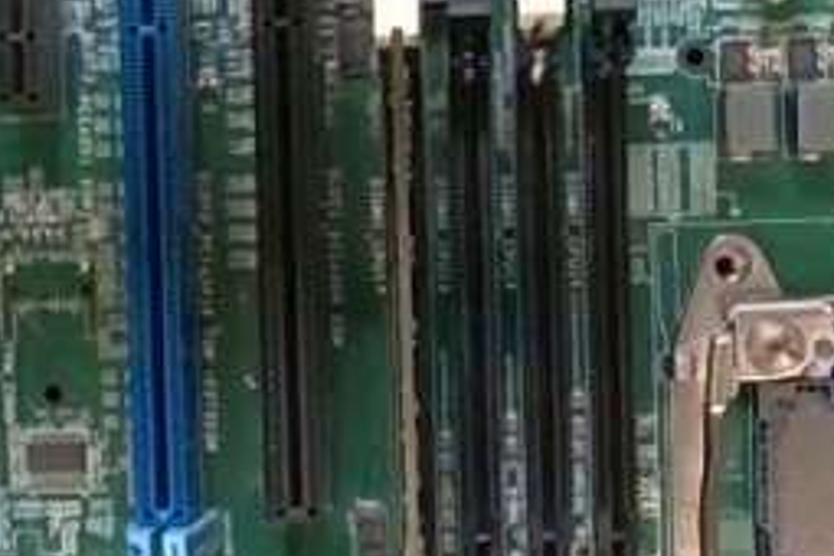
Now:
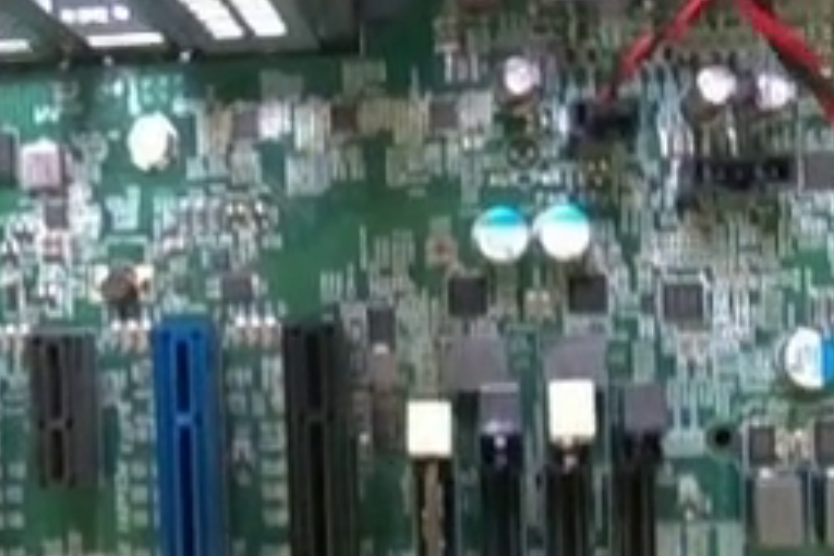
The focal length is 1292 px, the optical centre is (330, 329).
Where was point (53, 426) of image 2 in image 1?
[14, 39]
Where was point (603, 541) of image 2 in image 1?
[573, 164]
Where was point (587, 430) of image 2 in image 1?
[560, 18]
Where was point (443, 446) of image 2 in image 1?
[411, 30]
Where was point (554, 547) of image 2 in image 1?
[524, 164]
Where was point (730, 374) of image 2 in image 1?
out of view
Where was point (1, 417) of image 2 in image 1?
out of view
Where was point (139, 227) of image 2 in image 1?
out of view
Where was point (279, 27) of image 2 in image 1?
out of view
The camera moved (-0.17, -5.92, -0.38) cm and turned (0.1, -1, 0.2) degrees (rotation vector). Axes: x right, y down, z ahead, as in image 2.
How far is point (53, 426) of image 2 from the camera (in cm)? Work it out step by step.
Match in image 1: (14, 39)
Lens distortion: small
Corrected for the turn = (14, 39) rotated by (-0.1, 1, -0.2) degrees = (37, 44)
Shift in y = 44 − 426 = -382 px
Pixels from centre = 44 − 329 = -285 px
Depth = (focal length × move down − pixels from centre × move ahead) ÷ shift = (1292 × (-5.92) − (-285) × (-0.38)) ÷ (-382) = (-7648.64 − 108.3) ÷ (-382) = -7756.94 ÷ (-382) = 20.3 cm
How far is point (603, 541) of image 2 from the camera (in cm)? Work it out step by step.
Match in image 1: (573, 164)
Lens distortion: small
Corrected for the turn = (573, 164) rotated by (-0.1, 1, -0.2) degrees = (596, 165)
Shift in y = 165 − 541 = -376 px
Pixels from centre = 165 − 329 = -164 px
Depth = (focal length × move down − pixels from centre × move ahead) ÷ shift = (1292 × (-5.92) − (-164) × (-0.38)) ÷ (-376) = (-7648.64 − 62.32) ÷ (-376) = -7710.96 ÷ (-376) = 20.5 cm
